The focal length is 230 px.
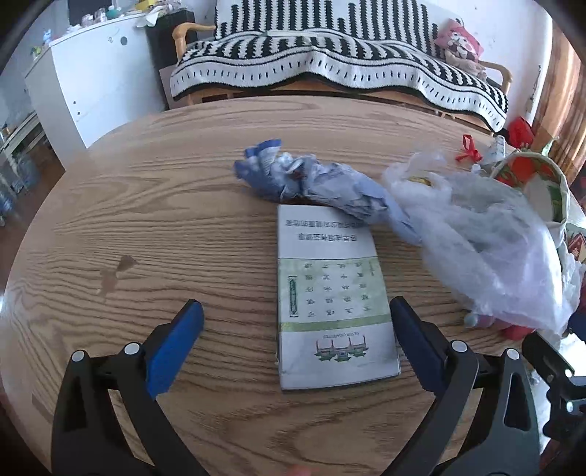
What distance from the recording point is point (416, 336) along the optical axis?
78 millimetres

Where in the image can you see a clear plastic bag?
[487, 234]

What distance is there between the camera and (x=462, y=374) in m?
0.048

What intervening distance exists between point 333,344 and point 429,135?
27.9 cm

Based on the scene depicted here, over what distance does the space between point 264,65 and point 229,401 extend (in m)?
0.966

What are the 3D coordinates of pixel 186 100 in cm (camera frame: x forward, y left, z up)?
(84.2, 51.0, 65.6)

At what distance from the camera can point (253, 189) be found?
0.563ft

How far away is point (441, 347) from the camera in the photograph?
0.214 feet

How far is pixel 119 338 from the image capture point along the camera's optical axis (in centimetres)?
10.2

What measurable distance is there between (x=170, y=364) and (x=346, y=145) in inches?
8.76

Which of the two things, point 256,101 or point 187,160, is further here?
point 256,101

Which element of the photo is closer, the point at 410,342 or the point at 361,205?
the point at 410,342

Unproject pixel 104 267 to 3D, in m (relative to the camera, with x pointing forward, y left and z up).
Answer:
(0.131, 0.151, -0.024)

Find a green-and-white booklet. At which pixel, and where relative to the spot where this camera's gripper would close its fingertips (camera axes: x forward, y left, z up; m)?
(332, 293), offset (-0.021, -0.019, 0.007)

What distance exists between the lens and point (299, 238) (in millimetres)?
128

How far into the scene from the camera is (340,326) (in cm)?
10.0

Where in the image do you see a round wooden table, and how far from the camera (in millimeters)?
[147, 227], 153 millimeters

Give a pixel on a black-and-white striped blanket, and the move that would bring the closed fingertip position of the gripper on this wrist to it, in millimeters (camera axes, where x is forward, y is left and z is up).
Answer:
(330,62), offset (531, -139, 703)

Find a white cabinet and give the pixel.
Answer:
[99,77]

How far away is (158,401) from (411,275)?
17.1 cm

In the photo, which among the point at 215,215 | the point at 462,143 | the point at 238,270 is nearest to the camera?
the point at 238,270

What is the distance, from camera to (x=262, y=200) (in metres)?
0.165
